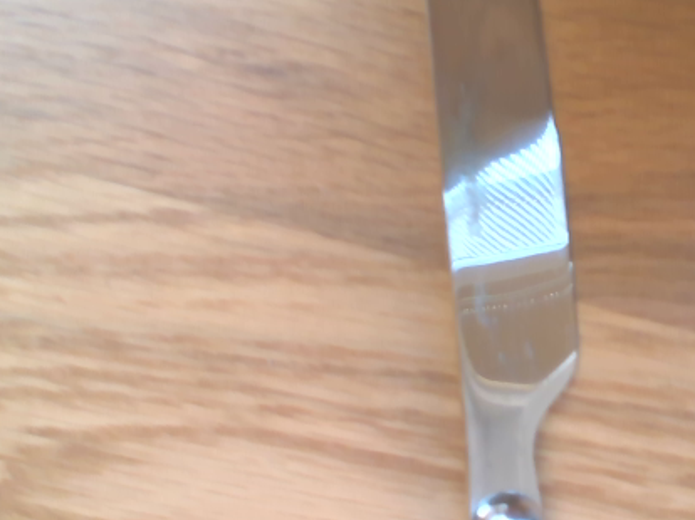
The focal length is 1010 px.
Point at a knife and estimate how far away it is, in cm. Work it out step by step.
Pixel: (507, 240)
Edge pixels: (455, 309), (572, 301)
Size in the image = sqrt((572 - 455)^2 + (309 - 301)^2) = 117 px
True size: about 1.7 cm
Depth = focal length * true size / size in the image = 1010 * 1.7 / 117 = 14.7 cm
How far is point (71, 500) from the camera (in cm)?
14.6
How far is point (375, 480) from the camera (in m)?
0.146
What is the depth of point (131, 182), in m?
0.144
